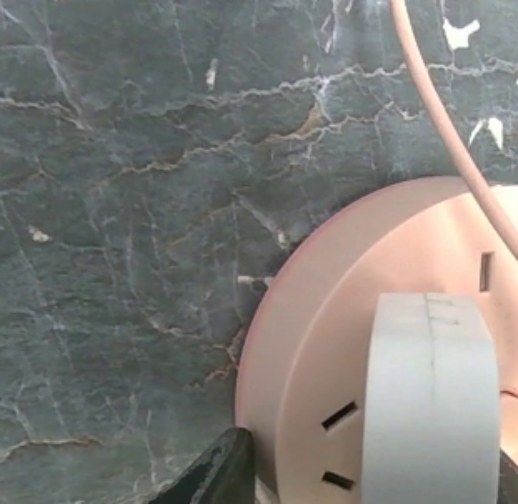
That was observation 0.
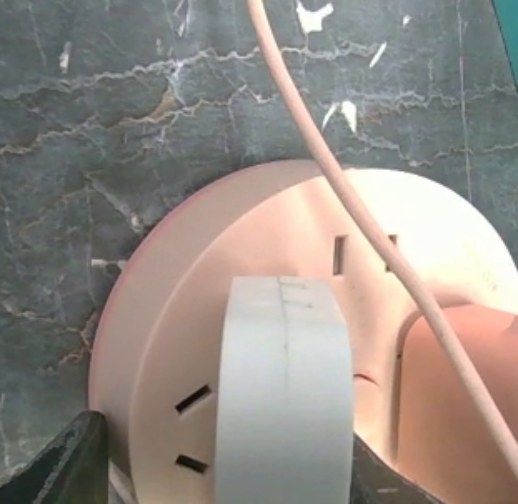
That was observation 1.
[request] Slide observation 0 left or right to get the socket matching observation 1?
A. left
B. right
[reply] A
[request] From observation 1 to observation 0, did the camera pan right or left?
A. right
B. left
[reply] B
